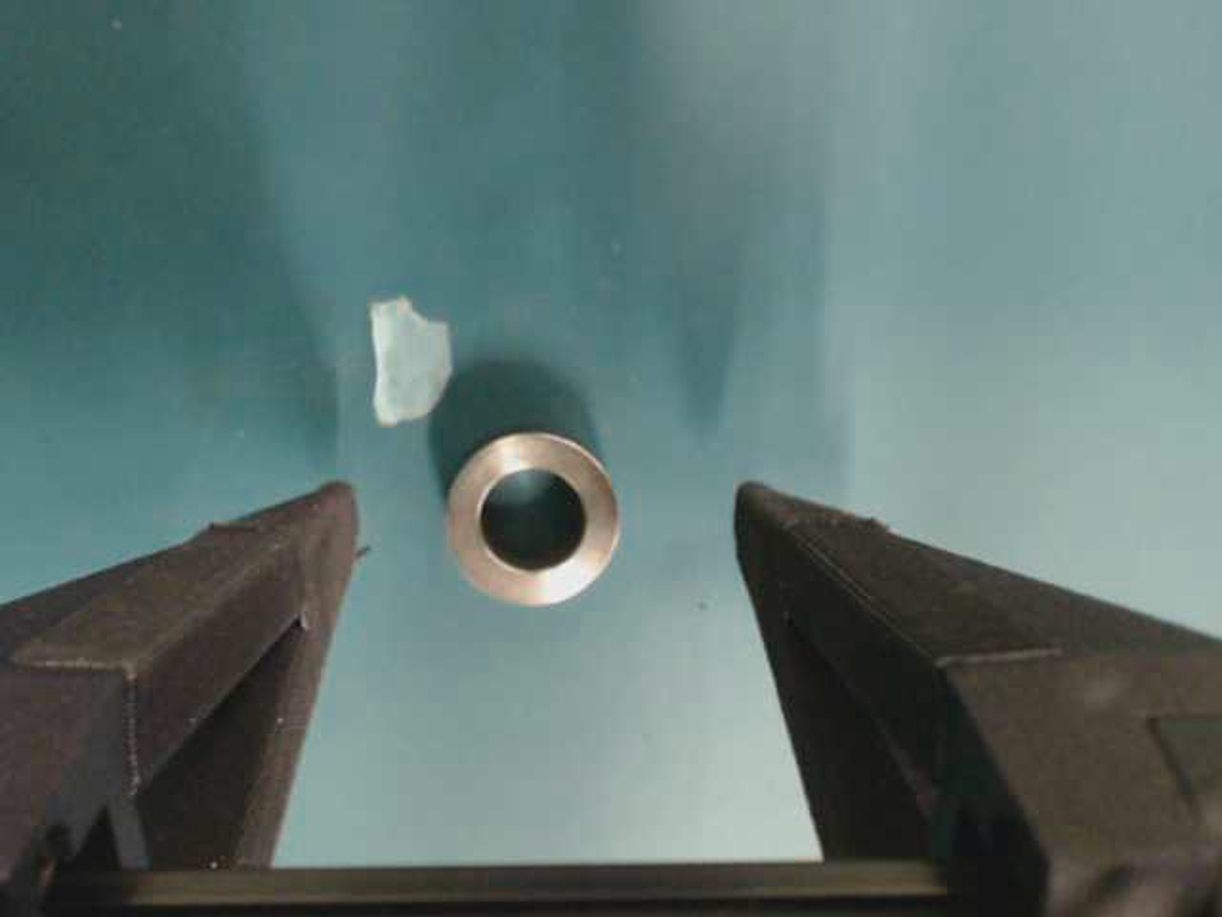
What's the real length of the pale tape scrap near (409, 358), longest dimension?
Approximately 1.8 cm
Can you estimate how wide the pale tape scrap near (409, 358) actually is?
Approximately 1.2 cm
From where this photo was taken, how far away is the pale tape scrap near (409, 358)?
Approximately 18.1 cm
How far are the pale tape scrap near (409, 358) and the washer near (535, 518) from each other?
Approximately 3.1 cm
